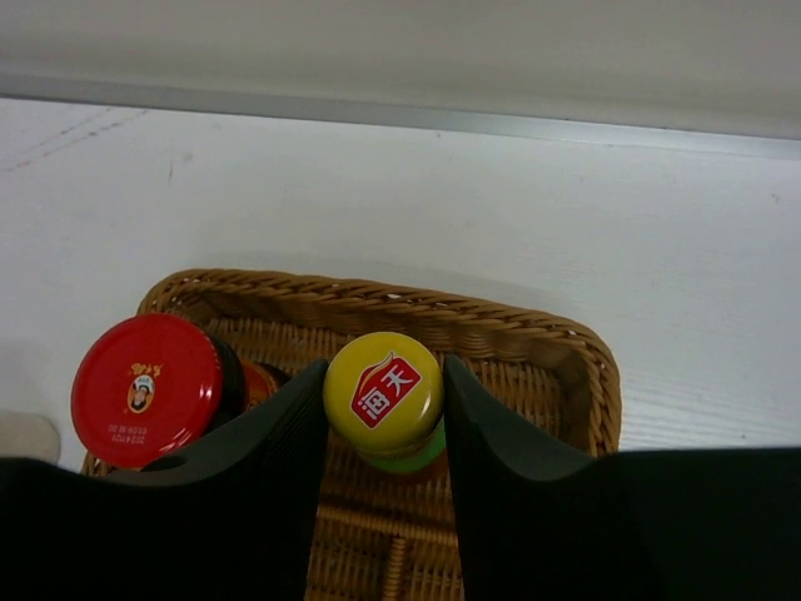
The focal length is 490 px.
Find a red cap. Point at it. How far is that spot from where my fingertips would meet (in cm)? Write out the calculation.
Where the fingertips would meet: pixel (386, 368), depth: about 14.9 cm
Red cap: pixel (148, 381), depth: about 20.8 cm
Forward = object depth - fingertip depth = 20.8 - 14.9 = 5.9 cm
Right of the fingertips: about -10.3 cm
Down from the fingertips: about 1.3 cm
Distance = sqrt(forward^2 + right^2 + down^2) = sqrt(5.9^2 + (-10.3)^2 + 1.3^2) = 11.9 cm
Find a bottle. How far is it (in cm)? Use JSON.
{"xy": [382, 388], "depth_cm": 12.9}
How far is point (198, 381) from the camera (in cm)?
20.6
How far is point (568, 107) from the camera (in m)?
0.398
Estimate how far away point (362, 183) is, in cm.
39.2
